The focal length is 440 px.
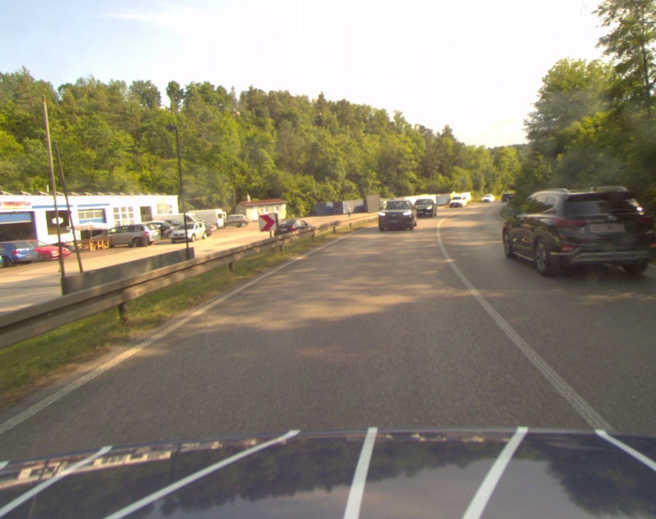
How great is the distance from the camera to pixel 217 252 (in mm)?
25796

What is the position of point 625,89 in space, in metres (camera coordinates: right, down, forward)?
(15.43, -8.67, 20.46)

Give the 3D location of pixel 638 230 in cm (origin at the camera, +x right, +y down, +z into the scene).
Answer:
(431, -39, 568)

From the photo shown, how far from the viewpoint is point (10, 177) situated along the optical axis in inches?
2756

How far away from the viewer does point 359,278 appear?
387 inches

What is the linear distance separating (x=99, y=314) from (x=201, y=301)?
90.7 inches

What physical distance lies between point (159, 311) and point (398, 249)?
30.3 feet

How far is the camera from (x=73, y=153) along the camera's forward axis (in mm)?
75283

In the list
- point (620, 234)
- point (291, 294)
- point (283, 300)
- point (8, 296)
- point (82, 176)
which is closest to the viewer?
point (620, 234)

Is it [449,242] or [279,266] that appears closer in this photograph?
[279,266]

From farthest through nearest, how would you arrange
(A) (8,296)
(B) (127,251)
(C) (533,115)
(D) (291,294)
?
1. (C) (533,115)
2. (B) (127,251)
3. (A) (8,296)
4. (D) (291,294)

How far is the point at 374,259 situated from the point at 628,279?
298 inches

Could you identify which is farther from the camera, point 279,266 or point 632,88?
point 632,88

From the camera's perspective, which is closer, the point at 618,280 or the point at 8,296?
the point at 618,280

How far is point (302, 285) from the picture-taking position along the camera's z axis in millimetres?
9410

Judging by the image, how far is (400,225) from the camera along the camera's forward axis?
23.6m

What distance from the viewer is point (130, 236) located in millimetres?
36160

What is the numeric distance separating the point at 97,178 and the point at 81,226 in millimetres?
44466

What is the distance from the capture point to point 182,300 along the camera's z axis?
904cm

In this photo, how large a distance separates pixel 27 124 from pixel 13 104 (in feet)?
12.6

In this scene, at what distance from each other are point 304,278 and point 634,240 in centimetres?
659

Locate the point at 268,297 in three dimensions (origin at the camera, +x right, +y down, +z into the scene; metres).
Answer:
(-1.00, 0.65, 8.30)

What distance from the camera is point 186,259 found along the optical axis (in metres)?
15.7
